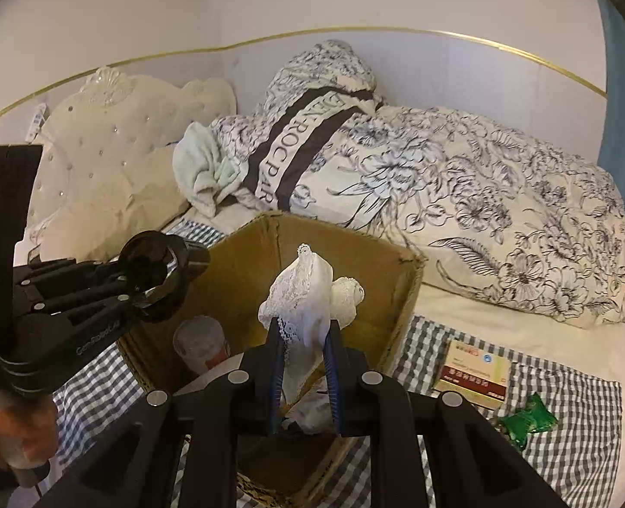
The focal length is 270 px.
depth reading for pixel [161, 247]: 15.9 cm
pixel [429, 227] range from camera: 40.5 cm
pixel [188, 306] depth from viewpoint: 28.7 cm
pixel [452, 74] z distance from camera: 76.8 cm
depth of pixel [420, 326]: 37.5 cm
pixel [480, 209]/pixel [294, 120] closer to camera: pixel [480, 209]
